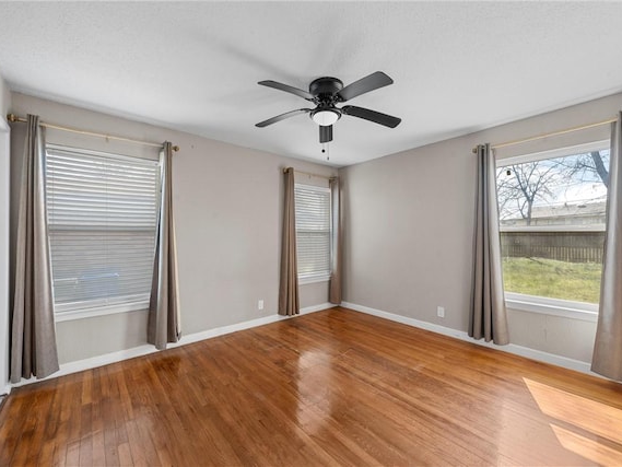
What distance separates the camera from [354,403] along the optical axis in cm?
222

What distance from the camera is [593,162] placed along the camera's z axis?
9.14 feet

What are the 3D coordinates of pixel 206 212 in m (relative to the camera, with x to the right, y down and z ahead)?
(-1.34, -0.27, 3.53)

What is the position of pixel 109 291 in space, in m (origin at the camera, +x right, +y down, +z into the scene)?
(-2.08, 0.60, 2.83)

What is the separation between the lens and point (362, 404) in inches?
87.0

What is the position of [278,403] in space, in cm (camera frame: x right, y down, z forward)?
(-26, 134, 221)

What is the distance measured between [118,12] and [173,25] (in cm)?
28

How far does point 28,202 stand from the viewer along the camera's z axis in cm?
229

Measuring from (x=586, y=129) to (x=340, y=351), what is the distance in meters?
3.29

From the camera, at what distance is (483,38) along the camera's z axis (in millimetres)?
1841

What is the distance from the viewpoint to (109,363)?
9.21ft

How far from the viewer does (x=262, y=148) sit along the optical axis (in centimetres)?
400

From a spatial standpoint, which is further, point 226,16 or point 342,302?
point 342,302

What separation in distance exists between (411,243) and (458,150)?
54.3 inches

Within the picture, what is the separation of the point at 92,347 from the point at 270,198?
8.91ft

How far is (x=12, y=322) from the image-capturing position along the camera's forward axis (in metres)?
2.24

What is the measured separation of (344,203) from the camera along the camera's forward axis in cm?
511

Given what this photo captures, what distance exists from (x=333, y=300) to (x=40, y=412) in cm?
385

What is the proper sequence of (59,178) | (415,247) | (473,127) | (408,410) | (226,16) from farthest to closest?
(415,247)
(473,127)
(59,178)
(408,410)
(226,16)

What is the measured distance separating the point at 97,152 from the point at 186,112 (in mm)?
975

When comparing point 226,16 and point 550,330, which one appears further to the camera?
point 550,330

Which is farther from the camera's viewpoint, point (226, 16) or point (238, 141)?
point (238, 141)

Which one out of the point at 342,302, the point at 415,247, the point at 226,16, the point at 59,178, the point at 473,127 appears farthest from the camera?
the point at 342,302
